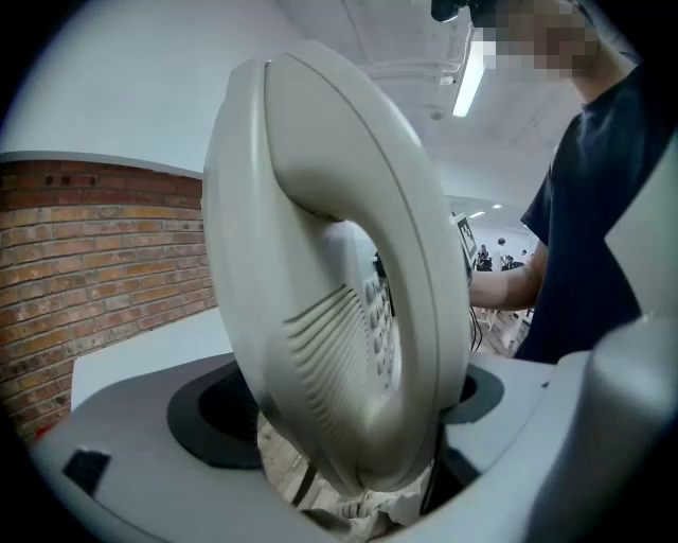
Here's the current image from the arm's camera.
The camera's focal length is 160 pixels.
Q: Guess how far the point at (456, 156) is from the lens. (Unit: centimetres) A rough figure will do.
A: 212 centimetres
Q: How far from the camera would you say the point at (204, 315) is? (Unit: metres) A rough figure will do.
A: 0.67 metres
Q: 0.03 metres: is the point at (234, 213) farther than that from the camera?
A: Yes
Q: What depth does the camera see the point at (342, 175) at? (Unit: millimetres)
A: 46 millimetres
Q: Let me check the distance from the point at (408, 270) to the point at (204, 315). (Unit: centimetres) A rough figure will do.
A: 98 centimetres
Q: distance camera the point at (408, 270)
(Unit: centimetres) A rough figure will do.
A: 5 centimetres
